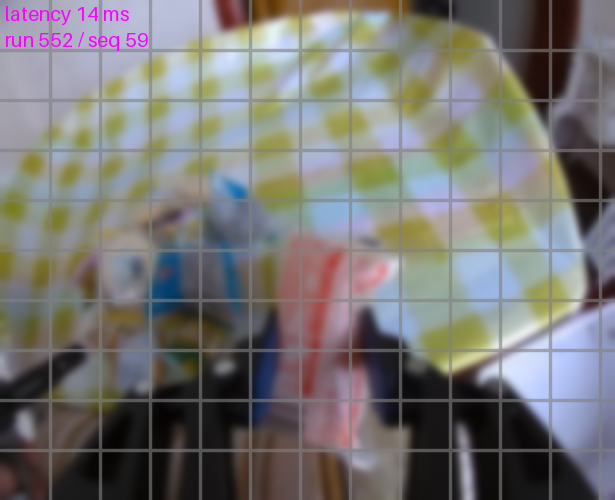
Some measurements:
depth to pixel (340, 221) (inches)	10.6
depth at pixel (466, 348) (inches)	6.9
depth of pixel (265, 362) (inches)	3.2
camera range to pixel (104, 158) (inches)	17.4
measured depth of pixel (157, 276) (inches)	8.5
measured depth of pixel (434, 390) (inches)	2.4
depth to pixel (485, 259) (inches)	8.5
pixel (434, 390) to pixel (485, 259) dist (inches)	8.1
